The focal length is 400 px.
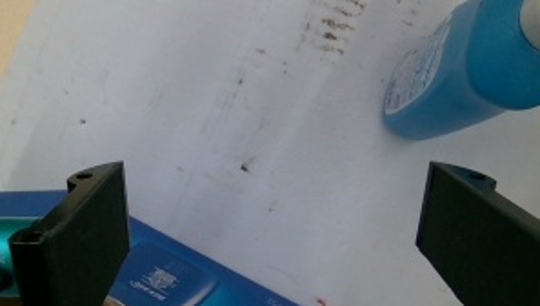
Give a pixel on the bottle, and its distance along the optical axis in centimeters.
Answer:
(480, 51), 19.1 centimeters

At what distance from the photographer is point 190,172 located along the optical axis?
0.347 m

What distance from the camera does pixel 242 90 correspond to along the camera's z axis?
1.150 feet

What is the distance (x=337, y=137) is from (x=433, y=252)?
242mm

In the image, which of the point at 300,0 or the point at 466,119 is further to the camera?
the point at 300,0

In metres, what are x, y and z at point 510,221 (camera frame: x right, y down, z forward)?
(0.046, 0.013, 0.078)

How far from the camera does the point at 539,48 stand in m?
0.174

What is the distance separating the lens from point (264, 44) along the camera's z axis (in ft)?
1.156

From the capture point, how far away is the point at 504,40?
0.183 metres

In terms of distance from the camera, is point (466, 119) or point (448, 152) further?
point (448, 152)

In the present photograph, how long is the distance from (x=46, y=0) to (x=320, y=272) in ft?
1.157

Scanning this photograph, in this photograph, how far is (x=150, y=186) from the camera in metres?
0.347

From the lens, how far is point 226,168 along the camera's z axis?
0.347 metres

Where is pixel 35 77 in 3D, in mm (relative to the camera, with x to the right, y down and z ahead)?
(-219, -71, 356)

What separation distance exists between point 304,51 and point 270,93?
0.153ft

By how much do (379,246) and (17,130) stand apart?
346 millimetres

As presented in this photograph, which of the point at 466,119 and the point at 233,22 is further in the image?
the point at 233,22

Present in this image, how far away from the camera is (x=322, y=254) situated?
342 millimetres
